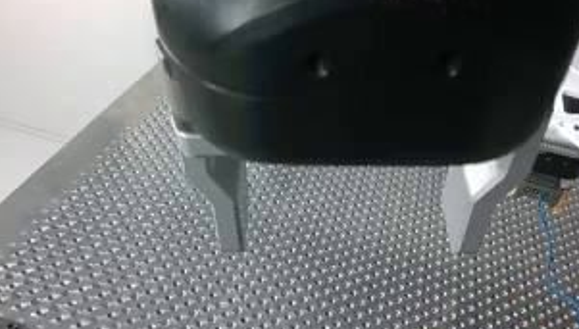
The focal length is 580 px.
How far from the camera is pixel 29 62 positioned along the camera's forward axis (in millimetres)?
1773

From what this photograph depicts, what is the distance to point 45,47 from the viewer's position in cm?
173.2

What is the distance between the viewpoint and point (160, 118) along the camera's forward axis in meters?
0.86

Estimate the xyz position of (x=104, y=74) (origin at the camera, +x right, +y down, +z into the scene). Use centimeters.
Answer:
(-53.1, -25.9, 172.9)

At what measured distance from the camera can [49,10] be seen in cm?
166.3

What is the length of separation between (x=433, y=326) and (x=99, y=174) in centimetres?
43.6

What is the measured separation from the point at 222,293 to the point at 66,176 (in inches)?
10.16

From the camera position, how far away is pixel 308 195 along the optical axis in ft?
2.51

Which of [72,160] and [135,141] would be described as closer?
[72,160]

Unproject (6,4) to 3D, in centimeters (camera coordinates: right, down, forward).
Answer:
(-78.3, -44.0, 168.8)

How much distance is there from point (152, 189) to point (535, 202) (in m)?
0.54

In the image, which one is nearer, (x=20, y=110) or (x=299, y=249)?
(x=299, y=249)

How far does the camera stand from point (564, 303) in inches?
26.38

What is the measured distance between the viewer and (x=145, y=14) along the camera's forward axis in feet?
5.24

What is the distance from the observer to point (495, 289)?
2.198ft

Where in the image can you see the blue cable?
(551, 278)

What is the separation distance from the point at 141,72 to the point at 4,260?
1.17 metres
